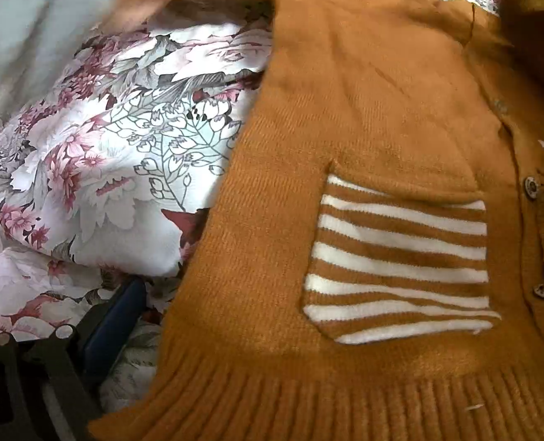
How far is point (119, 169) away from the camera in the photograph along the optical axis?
10.9 centimetres

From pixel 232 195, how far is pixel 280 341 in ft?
0.200

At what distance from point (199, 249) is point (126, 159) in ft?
0.209

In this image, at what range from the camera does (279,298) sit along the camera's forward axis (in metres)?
0.090

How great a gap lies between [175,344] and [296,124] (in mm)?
109

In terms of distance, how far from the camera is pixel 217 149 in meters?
0.125

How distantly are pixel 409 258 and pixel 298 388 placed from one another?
66mm

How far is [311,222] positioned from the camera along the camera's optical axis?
10.1 centimetres

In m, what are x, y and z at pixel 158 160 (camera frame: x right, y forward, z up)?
(-0.056, 0.115, 0.029)

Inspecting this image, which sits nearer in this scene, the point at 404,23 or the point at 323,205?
the point at 323,205

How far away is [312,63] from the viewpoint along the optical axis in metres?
0.126

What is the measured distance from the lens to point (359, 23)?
0.455 feet

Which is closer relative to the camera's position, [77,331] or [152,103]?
[77,331]

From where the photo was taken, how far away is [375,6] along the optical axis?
14.7cm

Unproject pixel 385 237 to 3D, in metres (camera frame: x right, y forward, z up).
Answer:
(0.047, 0.098, -0.007)

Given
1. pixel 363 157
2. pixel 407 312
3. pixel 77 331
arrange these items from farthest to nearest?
pixel 363 157
pixel 407 312
pixel 77 331

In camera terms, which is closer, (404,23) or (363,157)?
(363,157)

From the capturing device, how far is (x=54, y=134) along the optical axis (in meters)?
0.144

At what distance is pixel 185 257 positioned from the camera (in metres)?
0.105

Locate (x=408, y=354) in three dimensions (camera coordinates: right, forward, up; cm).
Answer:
(5.0, 7.4, -4.9)

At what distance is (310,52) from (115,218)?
141 millimetres

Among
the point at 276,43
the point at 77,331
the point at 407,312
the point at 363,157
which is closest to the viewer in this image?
the point at 77,331

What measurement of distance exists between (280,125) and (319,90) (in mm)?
31
